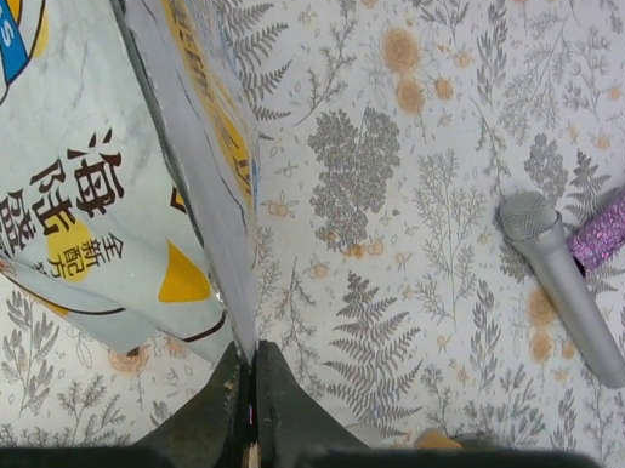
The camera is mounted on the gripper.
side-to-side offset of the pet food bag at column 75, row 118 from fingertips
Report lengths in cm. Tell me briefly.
Should be 5.8 cm to the left.
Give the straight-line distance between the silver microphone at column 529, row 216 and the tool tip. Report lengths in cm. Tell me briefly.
41.6 cm.
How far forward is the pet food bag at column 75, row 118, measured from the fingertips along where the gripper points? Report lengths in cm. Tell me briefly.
Roughly 6.9 cm ahead of the tips.
